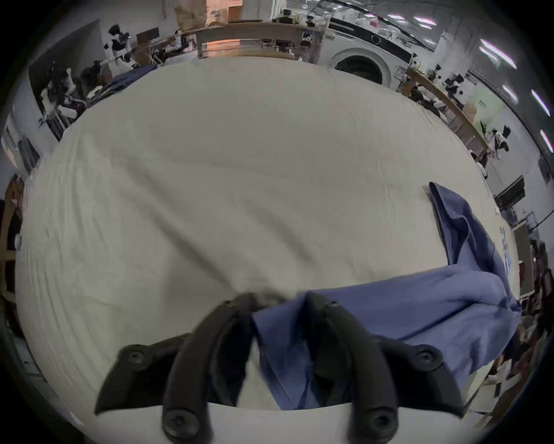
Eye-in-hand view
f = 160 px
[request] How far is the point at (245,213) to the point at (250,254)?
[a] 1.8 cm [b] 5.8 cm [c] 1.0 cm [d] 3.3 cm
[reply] [d]
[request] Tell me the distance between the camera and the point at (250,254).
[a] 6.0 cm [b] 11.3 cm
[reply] [b]
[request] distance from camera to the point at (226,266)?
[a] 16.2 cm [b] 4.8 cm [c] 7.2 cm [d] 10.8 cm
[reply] [d]
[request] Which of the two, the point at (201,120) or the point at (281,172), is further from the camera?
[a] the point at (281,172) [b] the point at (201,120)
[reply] [b]
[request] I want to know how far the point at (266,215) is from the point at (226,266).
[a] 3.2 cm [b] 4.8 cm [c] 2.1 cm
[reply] [b]
